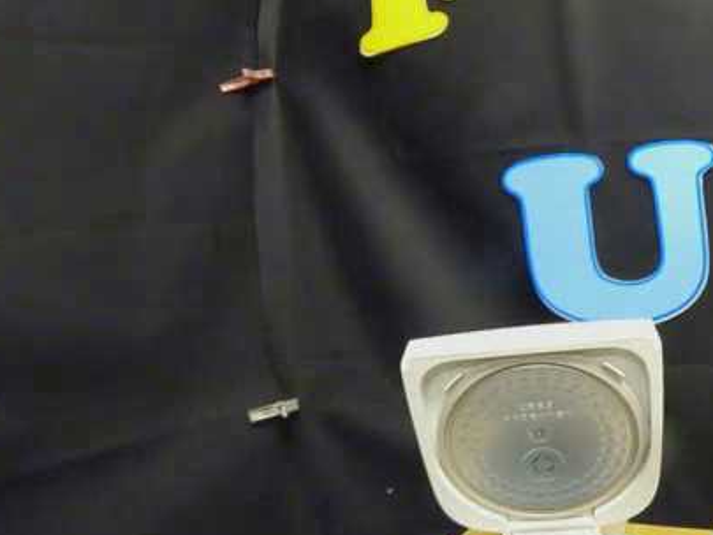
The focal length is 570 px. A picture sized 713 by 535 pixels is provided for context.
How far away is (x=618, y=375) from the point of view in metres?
0.446

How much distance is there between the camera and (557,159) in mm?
831

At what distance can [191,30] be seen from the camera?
1062mm

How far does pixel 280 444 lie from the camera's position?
42.66 inches

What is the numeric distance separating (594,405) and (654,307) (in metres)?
0.362

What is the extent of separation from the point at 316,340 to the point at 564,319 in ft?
1.626

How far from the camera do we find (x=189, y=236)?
40.50 inches

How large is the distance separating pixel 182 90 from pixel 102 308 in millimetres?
491

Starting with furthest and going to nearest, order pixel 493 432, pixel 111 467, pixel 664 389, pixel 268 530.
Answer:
1. pixel 268 530
2. pixel 111 467
3. pixel 664 389
4. pixel 493 432

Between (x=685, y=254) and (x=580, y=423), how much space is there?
1.315ft

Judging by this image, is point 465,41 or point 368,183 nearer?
point 465,41

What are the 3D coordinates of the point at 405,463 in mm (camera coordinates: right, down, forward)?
(85, 434, 1041)

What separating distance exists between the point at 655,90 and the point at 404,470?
0.905m

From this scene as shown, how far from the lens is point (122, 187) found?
94.4cm

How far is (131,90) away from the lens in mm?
968

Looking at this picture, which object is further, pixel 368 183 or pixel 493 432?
pixel 368 183

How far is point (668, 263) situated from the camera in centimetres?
72.7

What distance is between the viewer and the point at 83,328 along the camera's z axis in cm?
85.9

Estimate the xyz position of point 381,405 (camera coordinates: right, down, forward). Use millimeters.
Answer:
(42, 300, 1058)

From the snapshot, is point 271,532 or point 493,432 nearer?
point 493,432

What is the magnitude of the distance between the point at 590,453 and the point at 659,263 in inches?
15.61

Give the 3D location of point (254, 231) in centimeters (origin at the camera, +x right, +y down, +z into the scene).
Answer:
(-20.9, -8.6, 113.5)

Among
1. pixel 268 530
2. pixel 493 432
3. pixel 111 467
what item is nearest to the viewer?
pixel 493 432
